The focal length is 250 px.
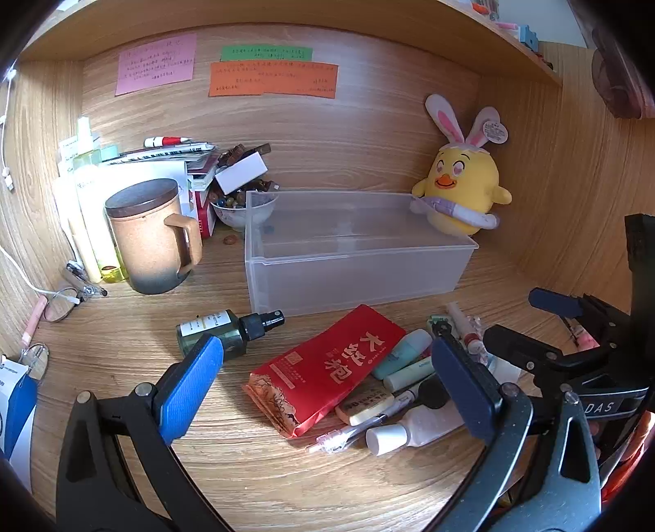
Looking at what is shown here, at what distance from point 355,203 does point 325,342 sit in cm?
22.6

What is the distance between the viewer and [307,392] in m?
0.157

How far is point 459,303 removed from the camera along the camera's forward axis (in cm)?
28.9

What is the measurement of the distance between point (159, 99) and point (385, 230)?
0.445m

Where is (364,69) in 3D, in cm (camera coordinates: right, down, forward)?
(6.2, -33.9, 33.7)

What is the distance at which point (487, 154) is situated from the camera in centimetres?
35.6

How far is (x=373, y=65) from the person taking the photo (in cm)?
33.5

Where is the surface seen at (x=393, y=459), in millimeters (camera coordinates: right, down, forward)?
(48, 142, 139)

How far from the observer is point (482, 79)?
1.169 feet

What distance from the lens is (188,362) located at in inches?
3.18

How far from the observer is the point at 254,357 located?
20.6 centimetres

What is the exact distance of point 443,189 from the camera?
1.293 feet

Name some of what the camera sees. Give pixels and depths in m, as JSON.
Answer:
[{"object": "red packet", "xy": [327, 368], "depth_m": 0.180}]

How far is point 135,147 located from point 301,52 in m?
0.322

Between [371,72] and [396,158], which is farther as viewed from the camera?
[396,158]

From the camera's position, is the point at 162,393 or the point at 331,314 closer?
the point at 162,393

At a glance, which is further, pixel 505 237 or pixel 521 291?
pixel 505 237

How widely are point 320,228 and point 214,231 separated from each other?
0.169 m
